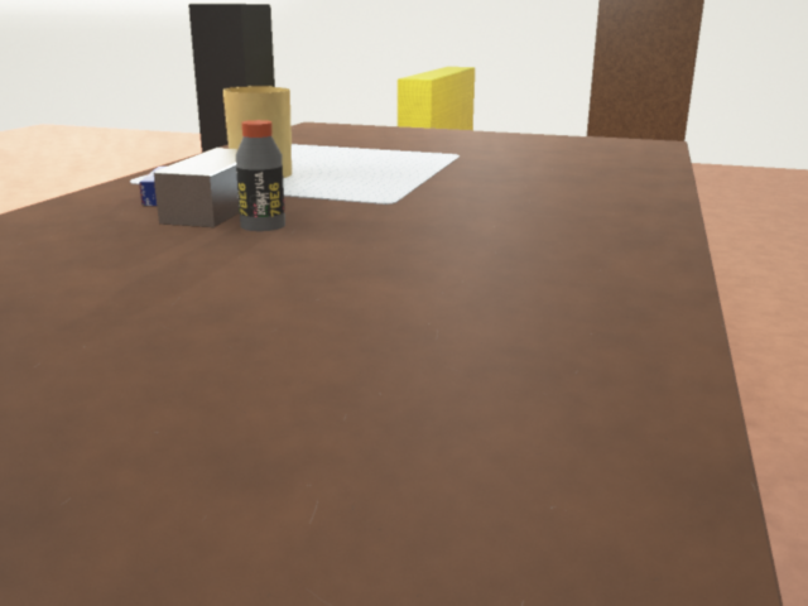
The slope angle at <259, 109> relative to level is 89°.
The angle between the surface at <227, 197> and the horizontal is 90°.
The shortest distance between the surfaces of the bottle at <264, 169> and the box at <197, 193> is 2.2 cm.
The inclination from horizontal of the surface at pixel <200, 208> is 90°.
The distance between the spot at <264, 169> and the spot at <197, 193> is 8.0 cm.
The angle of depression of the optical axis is 21°.
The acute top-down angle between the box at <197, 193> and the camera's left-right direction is 78°.
